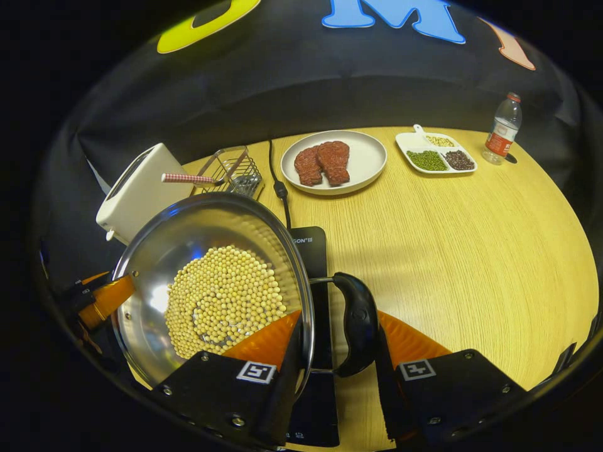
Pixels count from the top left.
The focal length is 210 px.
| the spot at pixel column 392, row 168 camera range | 31.9 centimetres. |
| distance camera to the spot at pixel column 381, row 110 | 36.5 centimetres. |
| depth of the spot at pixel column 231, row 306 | 17.4 centimetres. |
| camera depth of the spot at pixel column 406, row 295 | 19.5 centimetres. |
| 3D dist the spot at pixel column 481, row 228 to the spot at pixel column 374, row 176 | 19.2 centimetres. |
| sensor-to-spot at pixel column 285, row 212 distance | 29.5 centimetres. |
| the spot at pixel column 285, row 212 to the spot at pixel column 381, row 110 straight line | 34.8 centimetres. |
